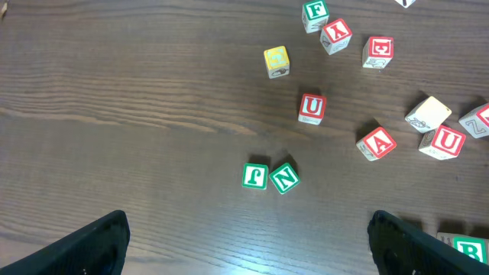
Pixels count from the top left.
Operator: How far ahead, along the approach direction, is the green-framed cube at 316,21 from the gripper fingers, in millimetres? No need to be exact.
Robot: 320mm
Operator: If the end effector travels 90mm straight along where it's pointed, does it stop short of the green-edged block at 284,178?
Robot: yes
Operator: Work out how much the end effector should move sideways and vertically to point at the green-framed cube at 316,21. Report lengths in millimetres. No need to be exact.
Robot: 101mm to the right / 66mm up
Operator: Which way is the green-edged block at 284,178 from the fingertips, left or right, and how far, in millimetres? No need to be exact.
Robot: 48mm to the right
